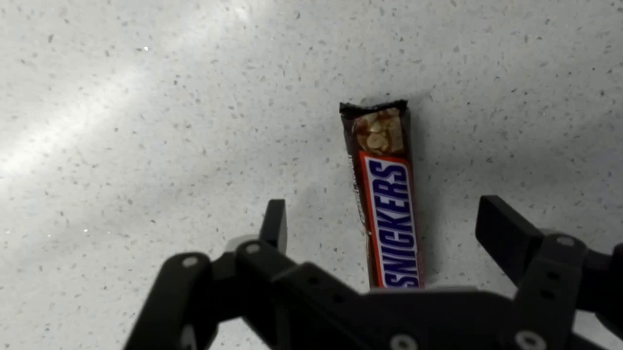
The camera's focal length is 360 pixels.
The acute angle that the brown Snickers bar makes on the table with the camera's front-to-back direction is 12 degrees.
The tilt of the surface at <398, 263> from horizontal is 1 degree.
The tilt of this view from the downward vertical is 15 degrees.
